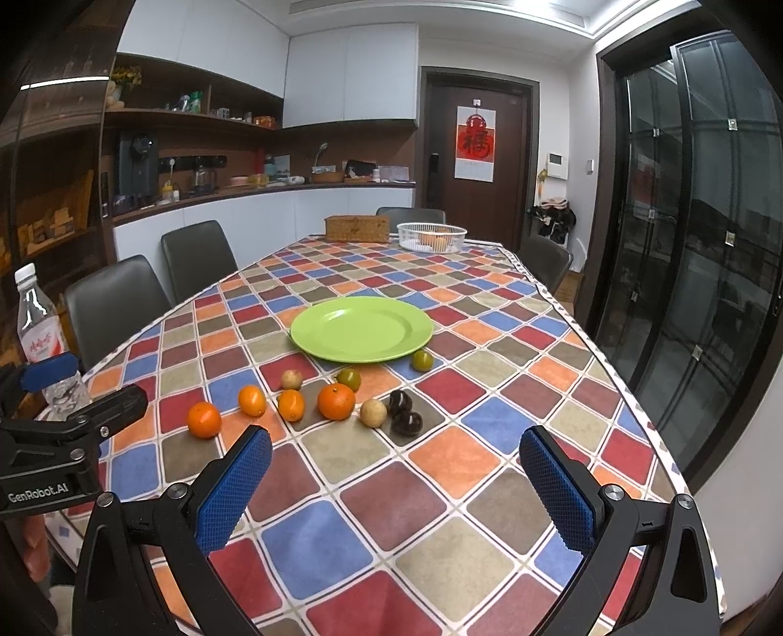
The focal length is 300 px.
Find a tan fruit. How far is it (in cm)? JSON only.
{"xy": [373, 409], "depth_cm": 29.2}
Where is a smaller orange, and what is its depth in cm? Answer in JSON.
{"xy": [205, 422], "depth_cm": 25.0}
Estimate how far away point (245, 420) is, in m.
0.293
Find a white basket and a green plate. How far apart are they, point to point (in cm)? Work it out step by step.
White basket: pixel (417, 237), depth ~ 98.1 cm
Green plate: pixel (355, 329), depth ~ 47.7 cm
Difference in the image plane ~ 35.2 cm
Depth difference = 98.1 - 47.7 = 50.4 cm
Straight-line distance = sqrt(difference in the image plane**2 + depth difference**2) = sqrt(35.2**2 + 50.4**2) = 61.5 cm
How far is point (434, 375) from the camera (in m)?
0.384
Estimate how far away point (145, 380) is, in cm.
33.1
